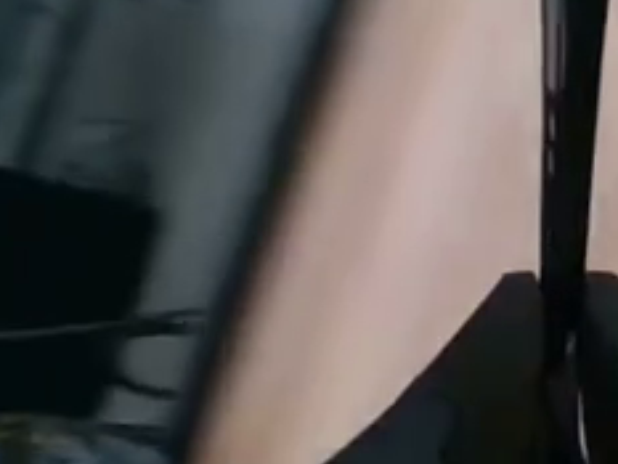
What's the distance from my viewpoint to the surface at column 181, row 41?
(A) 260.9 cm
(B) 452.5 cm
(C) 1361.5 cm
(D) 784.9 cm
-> (A)
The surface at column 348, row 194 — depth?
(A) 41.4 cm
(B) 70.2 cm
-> (A)
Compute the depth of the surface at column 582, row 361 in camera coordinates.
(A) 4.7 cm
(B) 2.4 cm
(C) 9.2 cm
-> (C)
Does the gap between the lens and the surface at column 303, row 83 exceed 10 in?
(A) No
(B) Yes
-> (B)
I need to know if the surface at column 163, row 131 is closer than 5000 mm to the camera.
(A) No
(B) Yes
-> (B)
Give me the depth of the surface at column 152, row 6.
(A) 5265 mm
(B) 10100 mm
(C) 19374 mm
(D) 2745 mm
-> (D)
